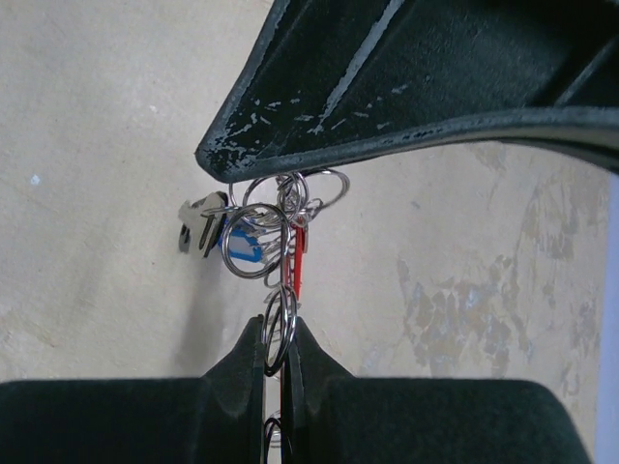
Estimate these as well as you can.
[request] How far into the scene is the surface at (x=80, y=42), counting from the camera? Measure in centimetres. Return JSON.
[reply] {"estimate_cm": 24.4}
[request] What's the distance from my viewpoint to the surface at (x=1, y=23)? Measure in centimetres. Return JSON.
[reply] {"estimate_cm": 22.3}
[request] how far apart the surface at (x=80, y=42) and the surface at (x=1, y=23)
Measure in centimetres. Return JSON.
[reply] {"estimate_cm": 4.0}
